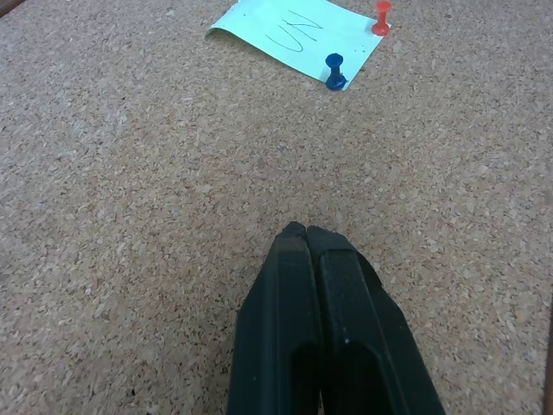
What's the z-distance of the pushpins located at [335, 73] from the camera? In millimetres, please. 138 millimetres
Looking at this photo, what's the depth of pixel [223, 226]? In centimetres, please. 11.2 centimetres
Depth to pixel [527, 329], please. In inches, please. 3.7 inches
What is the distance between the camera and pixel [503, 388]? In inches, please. 3.5 inches
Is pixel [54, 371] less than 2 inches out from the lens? Nope
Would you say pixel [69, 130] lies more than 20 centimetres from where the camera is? Nope
